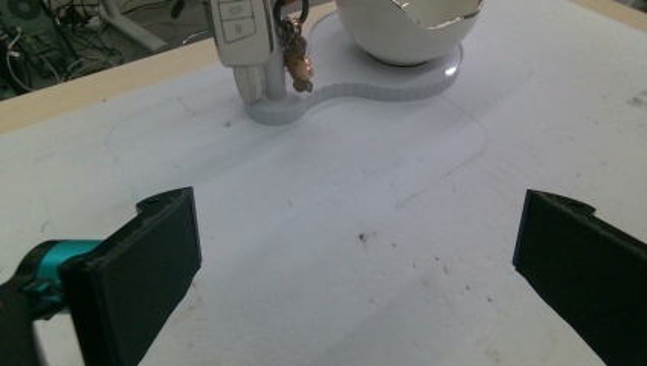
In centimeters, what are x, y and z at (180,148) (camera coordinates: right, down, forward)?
(-11.9, -2.8, 27.4)

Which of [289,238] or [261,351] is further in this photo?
[289,238]

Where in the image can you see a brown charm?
(296, 57)

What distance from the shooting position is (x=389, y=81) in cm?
31.6

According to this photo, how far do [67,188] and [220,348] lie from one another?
6.78 inches

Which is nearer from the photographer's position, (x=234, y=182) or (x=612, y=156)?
(x=234, y=182)

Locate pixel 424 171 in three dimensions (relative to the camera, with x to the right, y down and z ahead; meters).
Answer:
(0.082, -0.009, 0.268)

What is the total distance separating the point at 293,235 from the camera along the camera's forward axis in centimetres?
23.0

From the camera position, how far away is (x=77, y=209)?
9.28 inches

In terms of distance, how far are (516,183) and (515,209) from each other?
0.03 meters

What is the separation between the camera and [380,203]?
24.8 cm

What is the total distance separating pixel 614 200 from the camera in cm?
25.8

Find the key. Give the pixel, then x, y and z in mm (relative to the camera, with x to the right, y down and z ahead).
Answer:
(243, 31), at (-53, -100, 218)

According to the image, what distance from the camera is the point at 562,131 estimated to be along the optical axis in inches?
11.95

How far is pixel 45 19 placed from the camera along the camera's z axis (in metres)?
1.21

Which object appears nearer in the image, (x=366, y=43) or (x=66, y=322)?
(x=66, y=322)

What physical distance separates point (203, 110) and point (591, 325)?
30.2 centimetres

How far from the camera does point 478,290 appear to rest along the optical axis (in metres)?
0.21

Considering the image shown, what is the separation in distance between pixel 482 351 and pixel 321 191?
0.14 metres

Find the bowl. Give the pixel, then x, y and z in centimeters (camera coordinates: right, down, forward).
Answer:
(412, 25), at (7.3, -13.0, 27.0)
